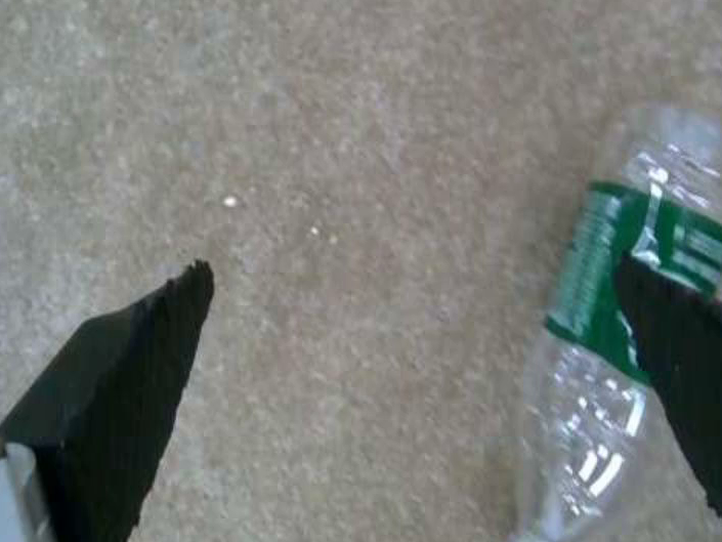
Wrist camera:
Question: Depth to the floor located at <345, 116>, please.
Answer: Roughly 260 millimetres

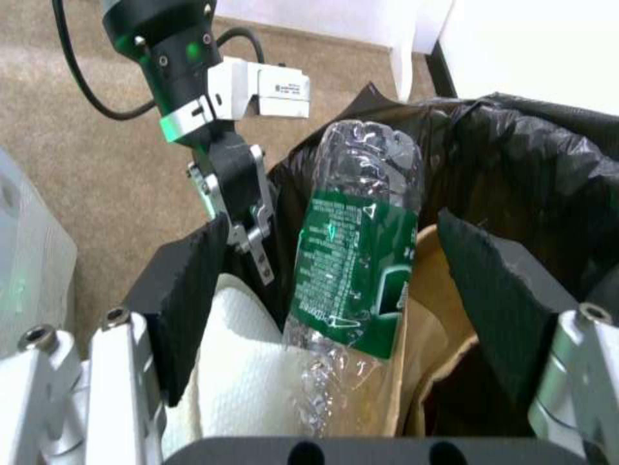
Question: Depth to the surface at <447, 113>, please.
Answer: Roughly 177 millimetres

